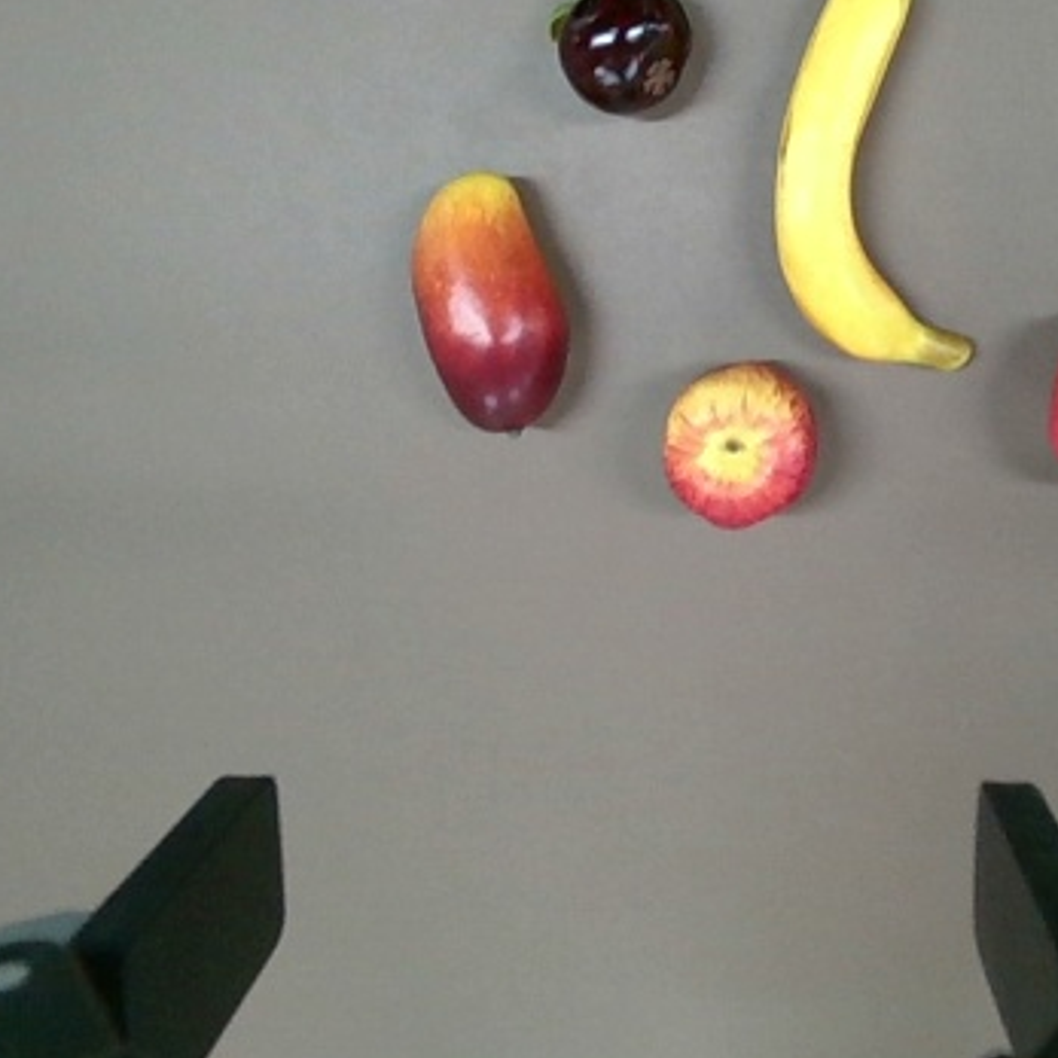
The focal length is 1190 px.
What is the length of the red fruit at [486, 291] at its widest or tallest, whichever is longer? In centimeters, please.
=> 11.6
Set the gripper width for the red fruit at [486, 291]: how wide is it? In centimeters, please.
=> 6.3
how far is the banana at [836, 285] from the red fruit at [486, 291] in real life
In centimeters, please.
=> 15.8
